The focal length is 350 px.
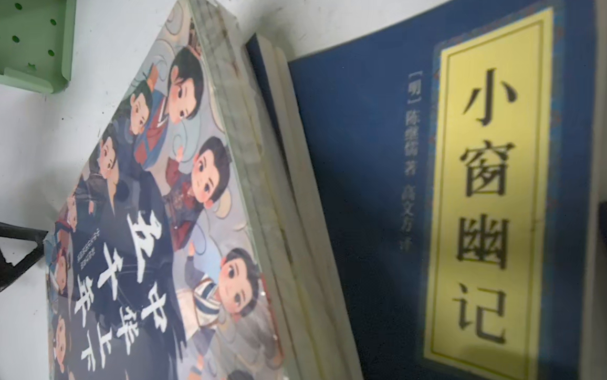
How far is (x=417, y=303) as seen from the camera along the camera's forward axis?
117mm

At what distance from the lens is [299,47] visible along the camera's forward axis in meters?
0.177

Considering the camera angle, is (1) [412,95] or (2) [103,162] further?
(2) [103,162]

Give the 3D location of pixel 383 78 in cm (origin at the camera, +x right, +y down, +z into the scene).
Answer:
(2.8, -3.7, 13.5)

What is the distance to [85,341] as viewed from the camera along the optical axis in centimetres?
18.7

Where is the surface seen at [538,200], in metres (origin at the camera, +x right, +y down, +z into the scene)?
(0.060, 0.003, 0.097)

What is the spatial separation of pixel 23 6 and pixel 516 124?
0.423 meters

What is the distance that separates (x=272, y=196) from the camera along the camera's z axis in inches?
4.74

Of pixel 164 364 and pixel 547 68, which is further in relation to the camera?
pixel 164 364

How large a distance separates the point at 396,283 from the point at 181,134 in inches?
3.79

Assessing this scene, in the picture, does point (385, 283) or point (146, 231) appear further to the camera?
point (146, 231)

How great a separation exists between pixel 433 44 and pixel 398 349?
0.095 meters

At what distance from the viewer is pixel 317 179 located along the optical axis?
0.149 meters

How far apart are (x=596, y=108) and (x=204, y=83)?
0.379 feet

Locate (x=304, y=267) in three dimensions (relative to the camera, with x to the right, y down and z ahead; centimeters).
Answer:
(0.0, 2.4, 11.7)

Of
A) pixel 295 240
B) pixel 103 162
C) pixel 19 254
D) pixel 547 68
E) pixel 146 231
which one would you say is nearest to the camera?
pixel 547 68

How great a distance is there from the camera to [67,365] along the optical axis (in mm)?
205

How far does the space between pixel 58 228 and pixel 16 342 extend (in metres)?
0.250

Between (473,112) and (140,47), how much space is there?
0.817 feet

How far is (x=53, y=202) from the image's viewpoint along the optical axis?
1.135 feet

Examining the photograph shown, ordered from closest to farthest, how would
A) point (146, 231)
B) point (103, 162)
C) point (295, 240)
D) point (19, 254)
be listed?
point (295, 240) < point (146, 231) < point (103, 162) < point (19, 254)

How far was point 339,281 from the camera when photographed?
0.447 feet

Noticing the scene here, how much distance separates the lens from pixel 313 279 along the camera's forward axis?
0.388 ft
